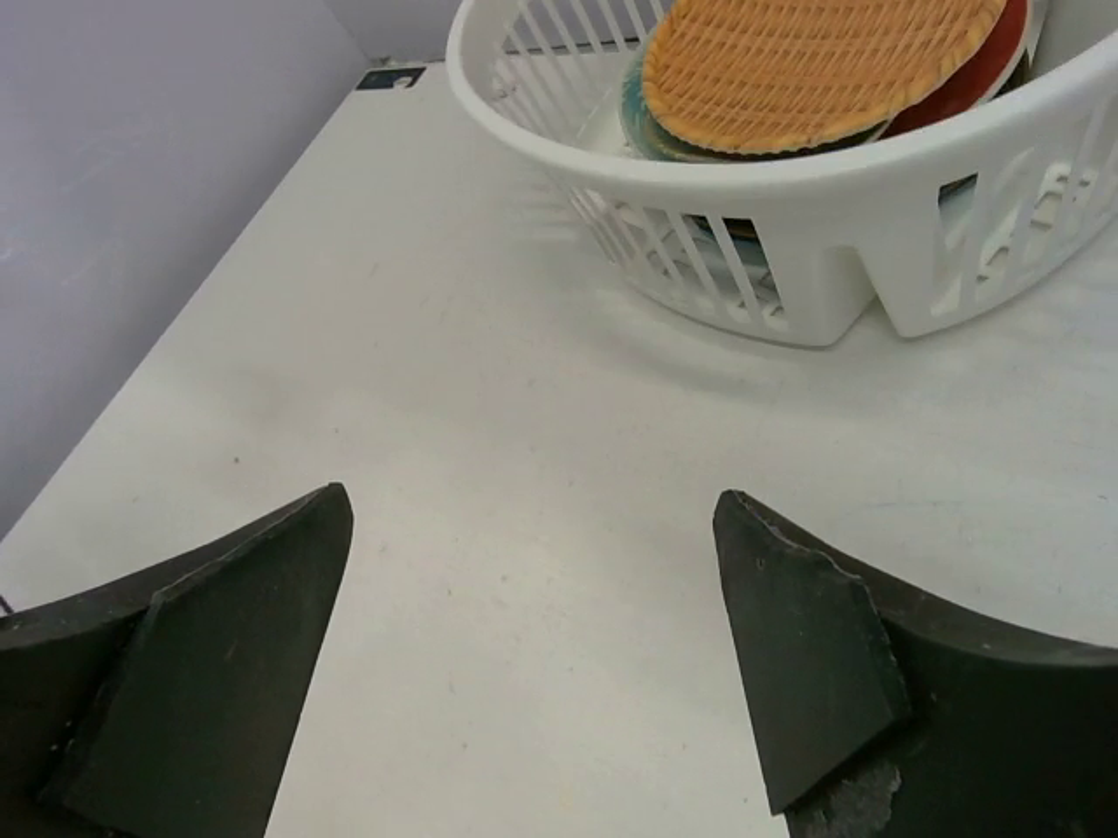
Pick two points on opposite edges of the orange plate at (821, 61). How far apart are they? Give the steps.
Actual size ≈ 15.2 cm
Opposite edges: (645, 77), (947, 77)
Apparent size = 947 − 645 = 302 px
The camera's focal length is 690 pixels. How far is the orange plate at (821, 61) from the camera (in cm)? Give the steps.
Depth = focal length × actual size ÷ apparent size = 690 × 15.2 ÷ 302 = 34.7 cm
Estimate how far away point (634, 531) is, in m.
0.387
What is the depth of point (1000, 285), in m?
0.345
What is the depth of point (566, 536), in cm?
40.4
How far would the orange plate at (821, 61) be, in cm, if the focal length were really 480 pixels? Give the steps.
Depth = focal length × actual size ÷ apparent size = 480 × 15.2 ÷ 302 = 24.2 cm
